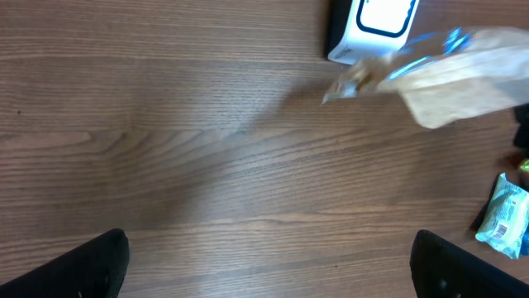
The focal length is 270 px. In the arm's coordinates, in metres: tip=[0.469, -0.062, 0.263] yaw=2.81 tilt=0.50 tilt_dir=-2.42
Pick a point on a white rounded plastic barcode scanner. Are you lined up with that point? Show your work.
White rounded plastic barcode scanner: pixel (369, 25)
Where the gripper would land: (212, 169)
Error right in the picture ≈ 0.184 m
Error up in the picture ≈ 0.180 m
Picture right, in the arm's axes = (cos(yaw), sin(yaw)) = (cos(2.81), sin(2.81)) = (-0.946, 0.326)
Picture up, in the arm's axes = (-sin(yaw), cos(yaw)) = (-0.326, -0.946)
Move = error right × picture right + error up × picture up = 0.184 × (-0.946, 0.326) + 0.180 × (-0.326, -0.946) = (-0.233, -0.110) m
New position = tip + move = (0.469, -0.062) + (-0.233, -0.110) = (0.236, -0.172) m
Length of the move = √((-0.233)² + (-0.110)²) = 0.258 m
Lined up (within 0.02 m)? 0.258 ≥ 0.02, so no
